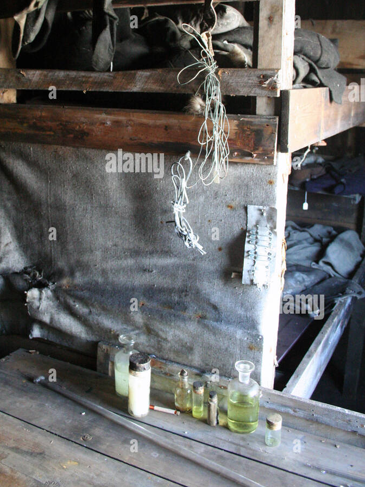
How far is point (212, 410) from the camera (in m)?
2.393
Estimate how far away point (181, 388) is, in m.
2.520
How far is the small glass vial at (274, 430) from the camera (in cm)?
225.2
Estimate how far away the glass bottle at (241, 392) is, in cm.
236.5
